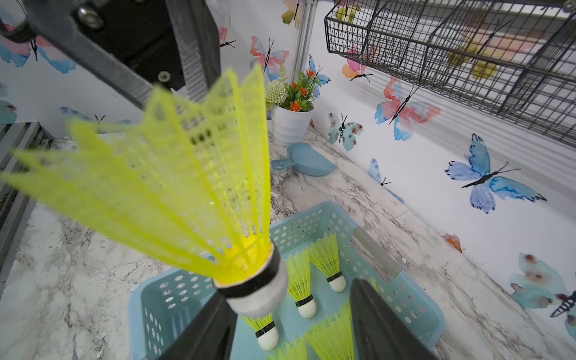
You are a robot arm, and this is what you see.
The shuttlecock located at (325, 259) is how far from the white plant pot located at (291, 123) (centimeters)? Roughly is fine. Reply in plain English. The white plant pot located at (291, 123) and the shuttlecock located at (325, 259) are 37 cm apart.
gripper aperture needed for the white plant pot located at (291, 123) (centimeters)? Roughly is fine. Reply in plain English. To fit around the white plant pot located at (291, 123), the fingers should spread 10 cm.
